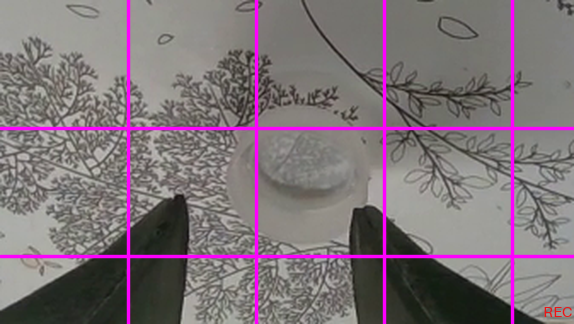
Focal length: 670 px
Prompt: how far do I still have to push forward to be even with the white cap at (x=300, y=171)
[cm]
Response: 1.7 cm

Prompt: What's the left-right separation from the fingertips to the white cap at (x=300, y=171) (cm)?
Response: 0.8 cm right

